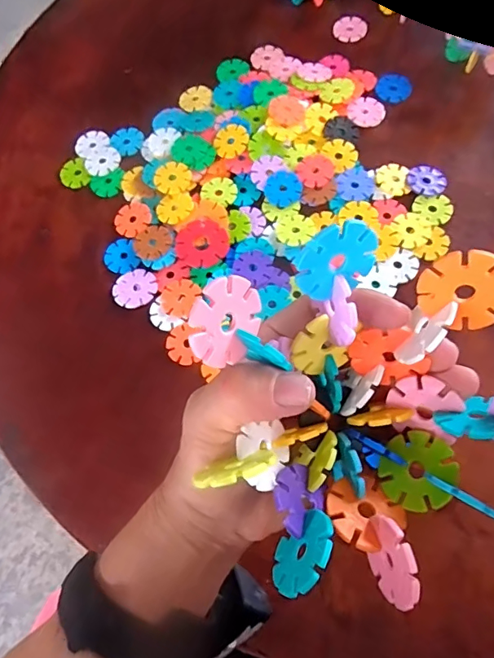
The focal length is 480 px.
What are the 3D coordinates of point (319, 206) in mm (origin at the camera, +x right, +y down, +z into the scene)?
(61, -102, 397)

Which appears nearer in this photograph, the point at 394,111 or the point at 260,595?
the point at 260,595

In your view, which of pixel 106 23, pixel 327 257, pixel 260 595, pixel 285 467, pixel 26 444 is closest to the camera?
pixel 327 257

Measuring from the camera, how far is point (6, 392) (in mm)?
364

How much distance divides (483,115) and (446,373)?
0.340 meters

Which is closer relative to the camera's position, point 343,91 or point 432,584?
point 432,584

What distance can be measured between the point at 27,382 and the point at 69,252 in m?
0.115

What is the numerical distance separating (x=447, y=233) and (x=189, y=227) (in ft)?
0.681

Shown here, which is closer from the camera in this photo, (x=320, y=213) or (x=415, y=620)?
(x=415, y=620)

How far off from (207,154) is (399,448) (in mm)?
311

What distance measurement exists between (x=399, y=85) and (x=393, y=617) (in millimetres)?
425

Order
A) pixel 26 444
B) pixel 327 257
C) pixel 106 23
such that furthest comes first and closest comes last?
pixel 106 23 → pixel 26 444 → pixel 327 257

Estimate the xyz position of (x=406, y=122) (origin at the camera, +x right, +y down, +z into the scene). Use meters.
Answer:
(0.141, -0.183, 0.422)

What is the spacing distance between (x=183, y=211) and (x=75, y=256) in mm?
100

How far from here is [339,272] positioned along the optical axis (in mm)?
173

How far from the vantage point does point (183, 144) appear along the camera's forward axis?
419 mm

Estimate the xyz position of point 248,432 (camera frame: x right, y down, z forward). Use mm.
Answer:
(0, 41, 188)

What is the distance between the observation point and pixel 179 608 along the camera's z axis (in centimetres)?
21.9

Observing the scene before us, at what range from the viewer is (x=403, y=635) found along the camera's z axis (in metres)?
0.279

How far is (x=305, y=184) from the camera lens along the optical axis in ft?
1.316

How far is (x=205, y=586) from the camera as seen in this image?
22.3cm

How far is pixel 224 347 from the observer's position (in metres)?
0.168

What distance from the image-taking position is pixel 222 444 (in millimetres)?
185
